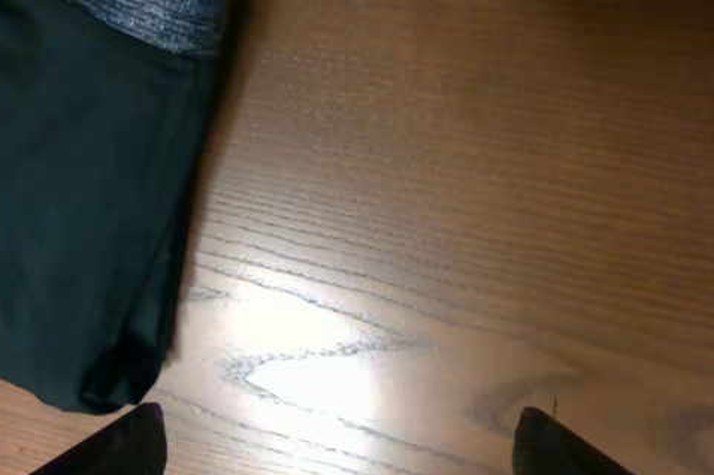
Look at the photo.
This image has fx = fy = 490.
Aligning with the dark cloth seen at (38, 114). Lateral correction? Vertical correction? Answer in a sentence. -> I'd say 155mm to the left and 40mm up.
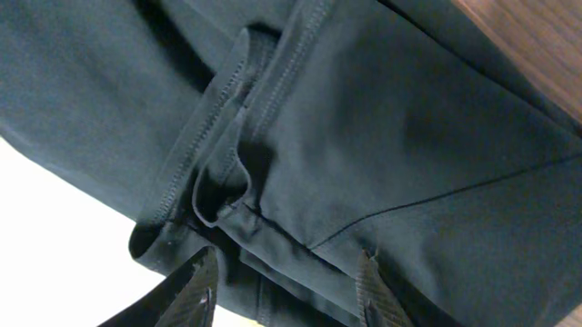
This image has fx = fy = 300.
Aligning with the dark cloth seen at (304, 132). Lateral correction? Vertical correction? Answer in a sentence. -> I'd say 7mm to the right and 27mm up.
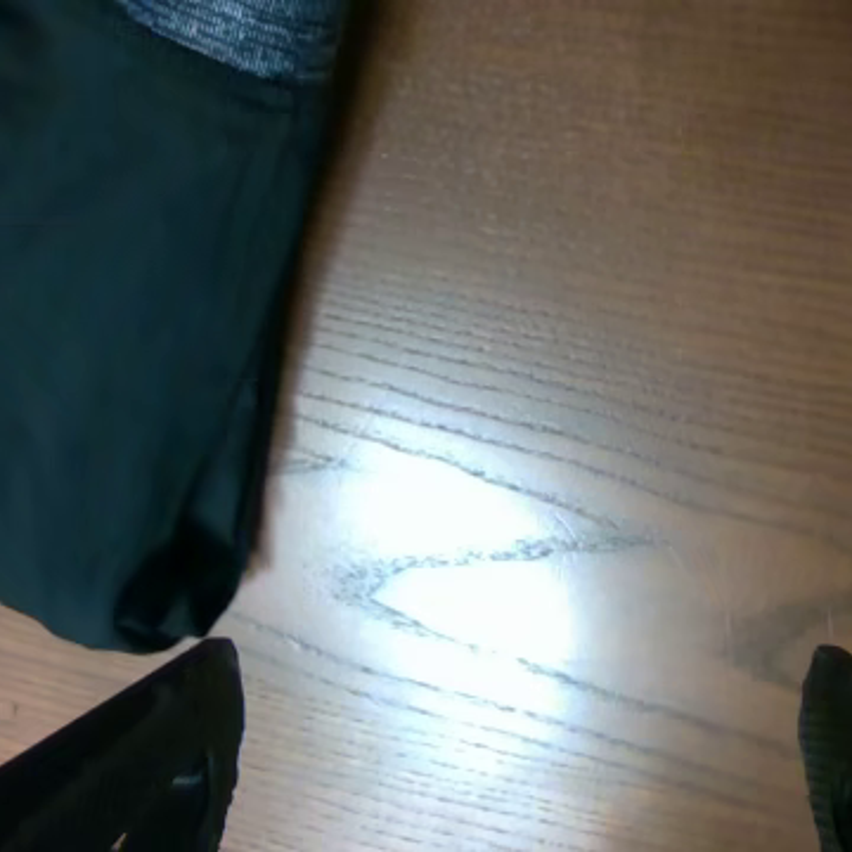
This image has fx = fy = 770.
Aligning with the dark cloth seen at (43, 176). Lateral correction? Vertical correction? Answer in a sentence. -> I'd say 156mm to the left and 41mm up.
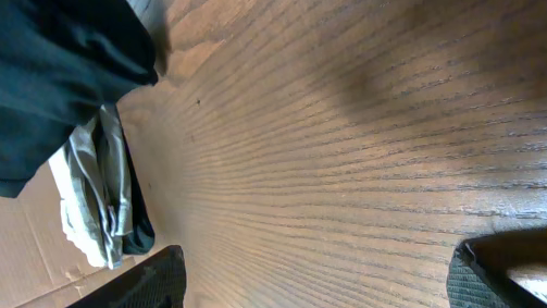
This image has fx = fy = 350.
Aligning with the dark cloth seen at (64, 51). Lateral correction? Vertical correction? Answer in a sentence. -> I'd say 146mm to the left and 37mm up.
